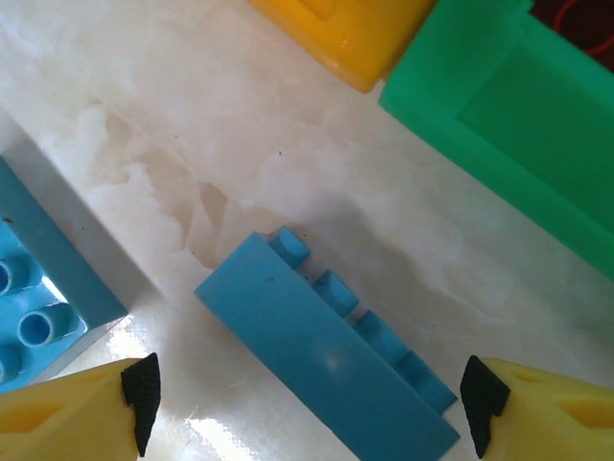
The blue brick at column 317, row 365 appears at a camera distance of 8.1 centimeters.
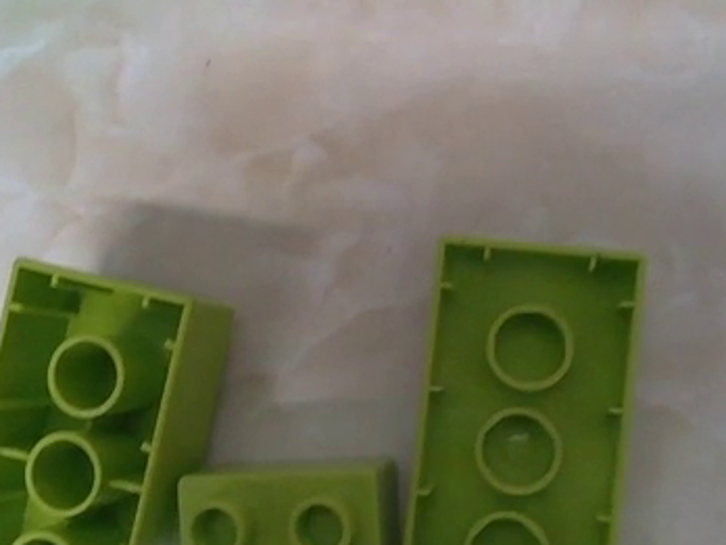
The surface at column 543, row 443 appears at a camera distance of 12.5 centimeters.
